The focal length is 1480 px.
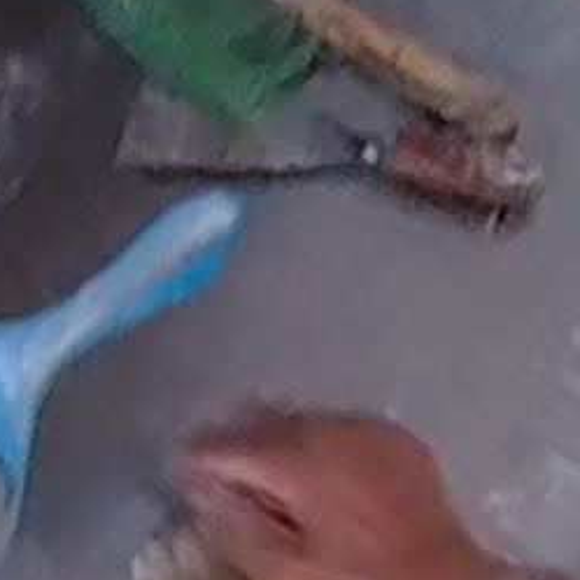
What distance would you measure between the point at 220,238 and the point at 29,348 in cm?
8.5

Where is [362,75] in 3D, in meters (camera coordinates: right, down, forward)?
(0.037, -0.110, 0.763)

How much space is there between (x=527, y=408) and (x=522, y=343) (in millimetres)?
36

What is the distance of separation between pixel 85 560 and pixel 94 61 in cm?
27.1

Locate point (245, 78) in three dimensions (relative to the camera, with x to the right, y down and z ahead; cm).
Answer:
(-2.2, -10.7, 74.8)

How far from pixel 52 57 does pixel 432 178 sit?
206mm

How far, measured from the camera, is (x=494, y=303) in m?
0.710

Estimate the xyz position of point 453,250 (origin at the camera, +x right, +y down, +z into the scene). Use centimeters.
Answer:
(7.8, -1.9, 72.3)

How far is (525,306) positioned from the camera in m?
0.709

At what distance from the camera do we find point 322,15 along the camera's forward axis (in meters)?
0.769

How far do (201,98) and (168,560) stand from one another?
0.245 meters

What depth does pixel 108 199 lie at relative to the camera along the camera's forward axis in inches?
28.13

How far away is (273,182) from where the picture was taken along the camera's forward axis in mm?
732

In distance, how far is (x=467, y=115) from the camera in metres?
0.753

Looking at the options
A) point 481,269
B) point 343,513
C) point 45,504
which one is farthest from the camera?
point 481,269

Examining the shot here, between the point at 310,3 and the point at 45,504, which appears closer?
the point at 45,504

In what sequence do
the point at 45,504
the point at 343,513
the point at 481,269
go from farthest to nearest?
the point at 481,269 → the point at 45,504 → the point at 343,513

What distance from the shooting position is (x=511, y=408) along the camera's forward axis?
678 millimetres

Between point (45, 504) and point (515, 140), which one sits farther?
point (515, 140)

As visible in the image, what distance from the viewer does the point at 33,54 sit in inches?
29.89

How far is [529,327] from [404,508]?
7.81 inches

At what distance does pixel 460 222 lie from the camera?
2.392 ft
